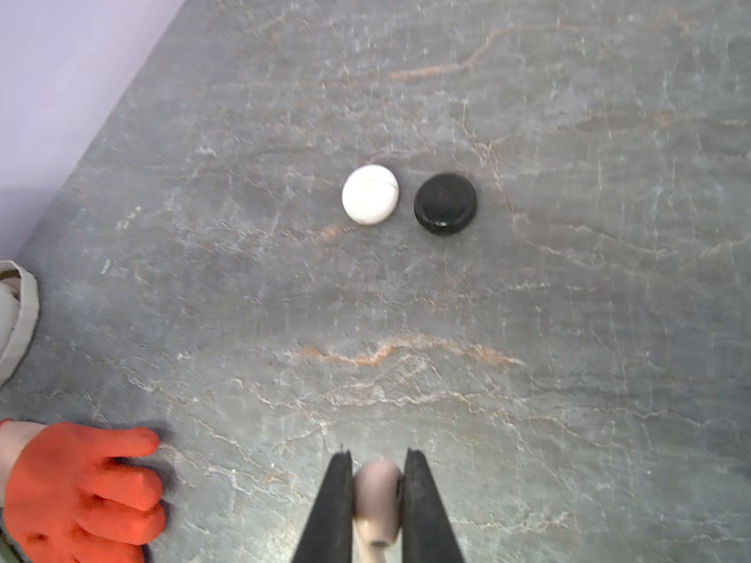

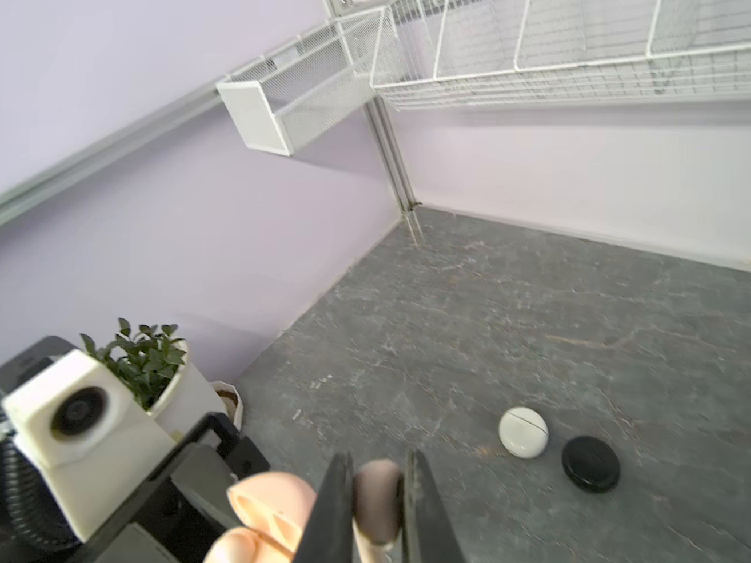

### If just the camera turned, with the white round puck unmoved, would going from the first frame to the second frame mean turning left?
yes

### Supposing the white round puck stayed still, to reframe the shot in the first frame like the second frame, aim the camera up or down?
up

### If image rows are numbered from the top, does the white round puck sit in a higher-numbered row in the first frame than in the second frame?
no

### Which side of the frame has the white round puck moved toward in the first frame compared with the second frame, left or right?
left

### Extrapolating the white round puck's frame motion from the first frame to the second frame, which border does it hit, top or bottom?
bottom

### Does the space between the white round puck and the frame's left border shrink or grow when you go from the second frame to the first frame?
shrink

